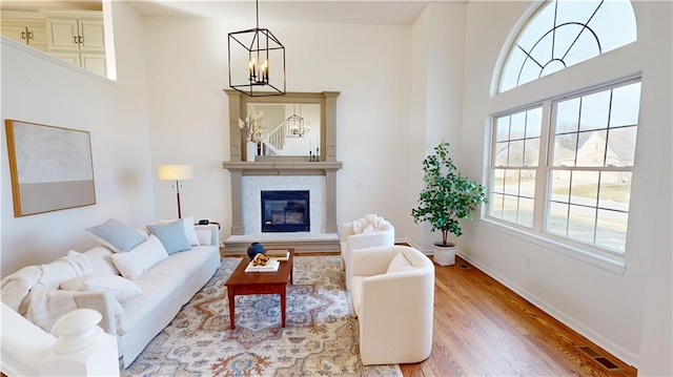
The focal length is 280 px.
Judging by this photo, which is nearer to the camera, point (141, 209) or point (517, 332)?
point (517, 332)

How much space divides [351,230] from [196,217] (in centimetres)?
310

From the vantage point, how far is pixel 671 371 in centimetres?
115

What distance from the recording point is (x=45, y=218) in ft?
9.81

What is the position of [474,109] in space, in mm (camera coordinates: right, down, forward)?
(2047, -1167, 4125)

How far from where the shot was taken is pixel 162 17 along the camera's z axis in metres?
4.73

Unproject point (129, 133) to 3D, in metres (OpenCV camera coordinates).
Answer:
(-3.26, -0.86, 4.40)

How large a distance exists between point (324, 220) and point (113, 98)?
148 inches

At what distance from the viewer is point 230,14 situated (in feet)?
15.2

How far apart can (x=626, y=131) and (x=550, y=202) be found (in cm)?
95

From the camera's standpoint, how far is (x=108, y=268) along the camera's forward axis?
103 inches

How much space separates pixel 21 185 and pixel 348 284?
345 cm

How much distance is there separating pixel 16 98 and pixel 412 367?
4347 millimetres

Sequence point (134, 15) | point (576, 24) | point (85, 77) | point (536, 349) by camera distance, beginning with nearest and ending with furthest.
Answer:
1. point (536, 349)
2. point (576, 24)
3. point (85, 77)
4. point (134, 15)

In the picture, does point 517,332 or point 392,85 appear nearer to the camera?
point 517,332

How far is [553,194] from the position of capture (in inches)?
116

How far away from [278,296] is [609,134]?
352 cm

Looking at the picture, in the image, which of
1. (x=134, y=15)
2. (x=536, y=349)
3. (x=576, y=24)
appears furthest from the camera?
(x=134, y=15)

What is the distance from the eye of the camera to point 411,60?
5.04 m

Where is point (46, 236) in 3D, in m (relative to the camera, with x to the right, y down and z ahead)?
(-3.13, 0.52, 3.01)

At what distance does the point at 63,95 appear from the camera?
3.23 m

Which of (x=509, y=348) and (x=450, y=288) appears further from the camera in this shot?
(x=450, y=288)

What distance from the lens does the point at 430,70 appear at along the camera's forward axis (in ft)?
14.3
